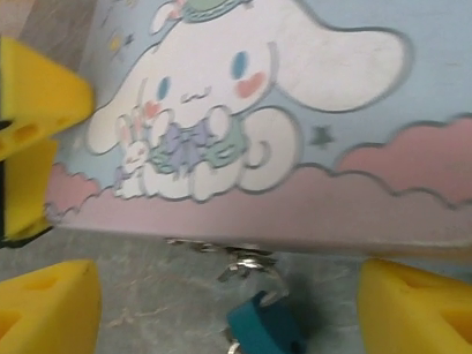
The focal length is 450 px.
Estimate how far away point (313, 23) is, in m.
0.104
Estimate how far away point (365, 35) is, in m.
0.092
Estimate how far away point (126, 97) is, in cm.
16.1
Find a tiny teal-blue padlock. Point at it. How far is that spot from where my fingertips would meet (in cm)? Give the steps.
Where the fingertips would meet: at (229, 281), depth ≈ 9.3 cm
Tiny teal-blue padlock: at (267, 333), depth ≈ 15.0 cm
Ahead = object depth − fingertip depth = 15.0 − 9.3 = 5.7 cm
Right of the fingertips ≈ 1.3 cm
Down from the fingertips ≈ 3.9 cm
Distance = √(ahead² + right² + down²) = √(5.7² + 1.3² + 3.9²) = 7.0 cm
